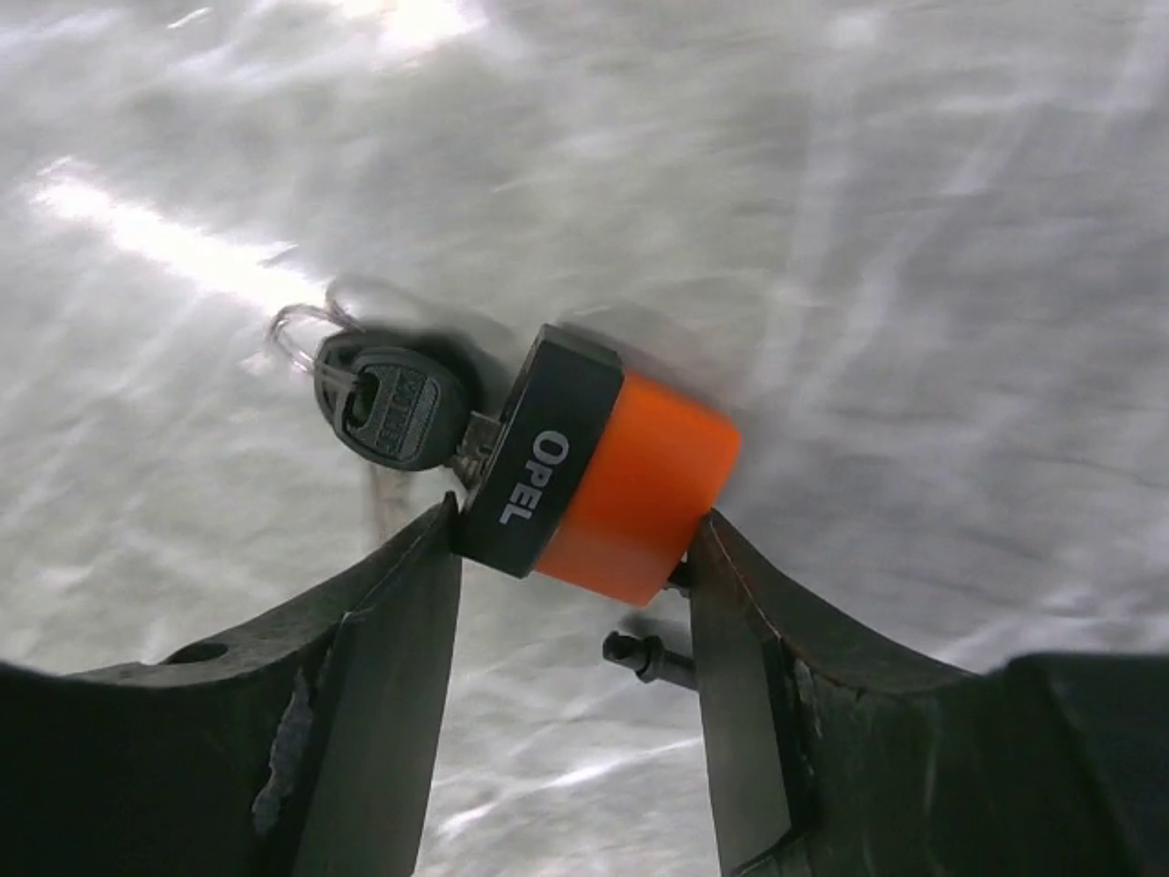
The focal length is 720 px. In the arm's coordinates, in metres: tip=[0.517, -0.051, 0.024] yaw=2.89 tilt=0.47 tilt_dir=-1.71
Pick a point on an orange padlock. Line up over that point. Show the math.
Orange padlock: pixel (632, 494)
Going straight down, the gripper lands at: (572, 523)
Gap right in the image ≈ 0.013 m
Gap up in the image ≈ 0.011 m
Image right, in the arm's axes = (cos(yaw), sin(yaw)) = (cos(2.89), sin(2.89)) = (-0.969, 0.249)
Image up, in the arm's axes = (-sin(yaw), cos(yaw)) = (-0.249, -0.969)
Move = gap right × image right + gap up × image up = 0.013 × (-0.969, 0.249) + 0.011 × (-0.249, -0.969) = (-0.015, -0.007) m
Goal = tip + move = (0.517, -0.051) + (-0.015, -0.007) = (0.502, -0.058) m
Distance to move = √((-0.015)² + (-0.007)²) = 0.017 m
Already lined up (within 0.02 m)? 0.017 < 0.02, so yes
